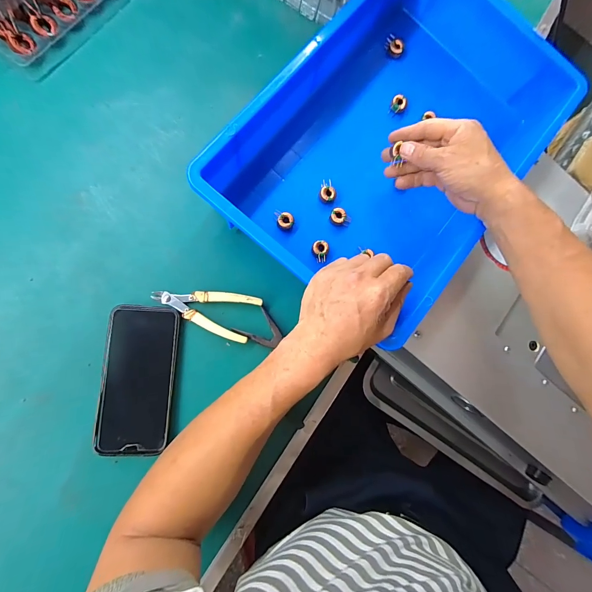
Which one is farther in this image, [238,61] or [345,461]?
[345,461]

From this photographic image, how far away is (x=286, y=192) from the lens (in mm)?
407

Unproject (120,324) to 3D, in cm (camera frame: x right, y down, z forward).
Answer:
(-20.2, 3.3, 35.1)

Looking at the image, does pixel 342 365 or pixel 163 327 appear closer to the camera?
pixel 163 327

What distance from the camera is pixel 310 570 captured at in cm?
28.1

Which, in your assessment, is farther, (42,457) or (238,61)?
(238,61)

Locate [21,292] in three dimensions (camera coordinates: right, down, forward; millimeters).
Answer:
(-309, -4, 342)

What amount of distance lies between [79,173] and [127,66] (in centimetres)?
15.2

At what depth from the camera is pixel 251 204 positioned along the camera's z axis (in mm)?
388

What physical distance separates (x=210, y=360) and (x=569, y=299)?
0.37 meters

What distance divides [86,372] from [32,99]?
33.1 centimetres

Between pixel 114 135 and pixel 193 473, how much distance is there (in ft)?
1.28

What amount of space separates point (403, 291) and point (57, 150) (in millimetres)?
436

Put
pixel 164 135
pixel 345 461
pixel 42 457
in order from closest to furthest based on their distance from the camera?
pixel 42 457 → pixel 164 135 → pixel 345 461

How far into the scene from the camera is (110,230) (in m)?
0.37

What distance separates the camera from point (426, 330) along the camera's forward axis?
0.39 metres

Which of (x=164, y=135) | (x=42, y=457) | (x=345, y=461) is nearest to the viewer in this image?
(x=42, y=457)

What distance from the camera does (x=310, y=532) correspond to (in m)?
0.33

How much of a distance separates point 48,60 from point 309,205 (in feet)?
1.18

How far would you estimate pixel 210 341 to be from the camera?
1.218ft

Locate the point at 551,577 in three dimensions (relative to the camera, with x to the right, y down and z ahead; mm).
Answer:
(894, 990, 1114)

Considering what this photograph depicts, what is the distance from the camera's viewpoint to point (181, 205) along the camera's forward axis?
0.38 m

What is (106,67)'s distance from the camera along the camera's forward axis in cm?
38.7
